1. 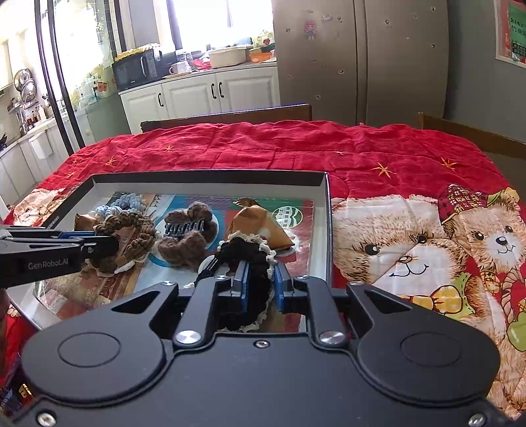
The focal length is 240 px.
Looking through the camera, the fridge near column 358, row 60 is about 96 cm away.
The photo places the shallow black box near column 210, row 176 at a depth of 26 cm.
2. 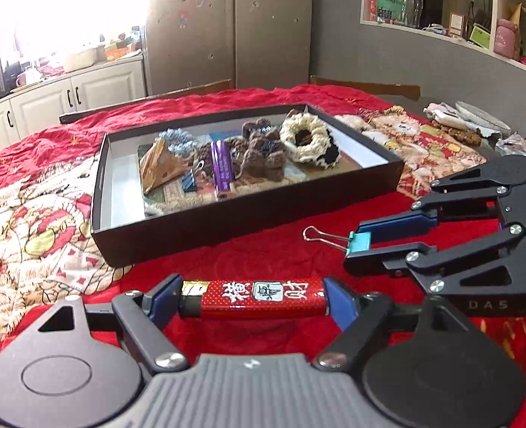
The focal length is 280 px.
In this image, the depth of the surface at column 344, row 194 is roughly 27 cm.
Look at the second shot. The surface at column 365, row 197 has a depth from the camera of 29 cm.
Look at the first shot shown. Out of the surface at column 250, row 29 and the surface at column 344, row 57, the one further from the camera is the surface at column 250, row 29.
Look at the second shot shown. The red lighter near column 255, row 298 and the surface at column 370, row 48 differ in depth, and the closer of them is the red lighter near column 255, row 298.
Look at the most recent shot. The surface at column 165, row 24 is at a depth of 105 cm.
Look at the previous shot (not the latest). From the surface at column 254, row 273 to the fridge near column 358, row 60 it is 121 cm.
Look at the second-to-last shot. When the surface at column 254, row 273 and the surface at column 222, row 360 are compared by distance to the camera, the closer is the surface at column 222, row 360.
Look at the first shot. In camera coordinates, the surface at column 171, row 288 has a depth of 8 cm.
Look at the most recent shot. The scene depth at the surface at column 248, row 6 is 115 cm.
